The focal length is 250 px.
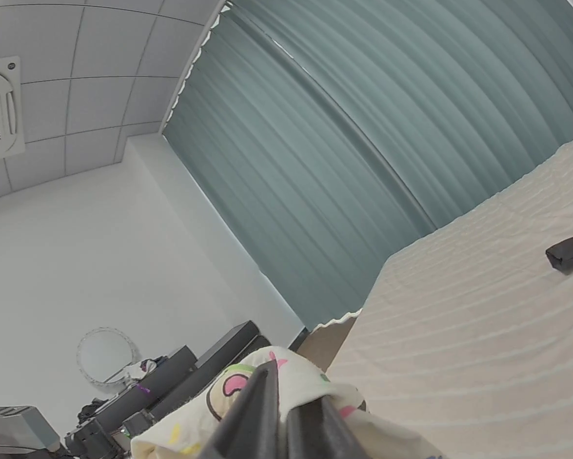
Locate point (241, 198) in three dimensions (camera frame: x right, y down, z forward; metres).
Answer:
(-0.445, -0.300, 2.453)

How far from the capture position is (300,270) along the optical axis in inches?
93.38

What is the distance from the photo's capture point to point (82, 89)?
5.050 ft

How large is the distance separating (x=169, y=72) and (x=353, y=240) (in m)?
2.353

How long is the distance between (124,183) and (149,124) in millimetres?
749

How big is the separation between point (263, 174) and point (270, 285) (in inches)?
45.84

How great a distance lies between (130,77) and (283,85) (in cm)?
140.3

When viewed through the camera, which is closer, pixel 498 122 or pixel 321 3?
pixel 498 122

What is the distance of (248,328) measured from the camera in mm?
2278

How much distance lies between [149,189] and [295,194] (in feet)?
5.279

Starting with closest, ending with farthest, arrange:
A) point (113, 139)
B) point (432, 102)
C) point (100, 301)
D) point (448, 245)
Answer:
1. point (448, 245)
2. point (432, 102)
3. point (100, 301)
4. point (113, 139)

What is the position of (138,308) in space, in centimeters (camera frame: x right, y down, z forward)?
(-135.4, 72.3, 203.5)

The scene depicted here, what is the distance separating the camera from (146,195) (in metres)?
2.555

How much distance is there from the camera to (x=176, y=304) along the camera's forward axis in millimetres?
2285

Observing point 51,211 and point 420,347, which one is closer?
point 420,347

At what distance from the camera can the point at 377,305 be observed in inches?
44.42

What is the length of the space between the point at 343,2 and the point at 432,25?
2.025ft

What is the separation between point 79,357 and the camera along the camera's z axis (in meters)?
1.506

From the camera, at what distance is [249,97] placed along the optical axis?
2.001 metres

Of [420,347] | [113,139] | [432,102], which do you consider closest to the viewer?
[420,347]

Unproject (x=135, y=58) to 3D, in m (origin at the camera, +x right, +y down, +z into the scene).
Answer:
(-1.283, -1.477, 1.695)

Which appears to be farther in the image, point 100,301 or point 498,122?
point 100,301

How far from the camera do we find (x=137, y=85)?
195.7 cm
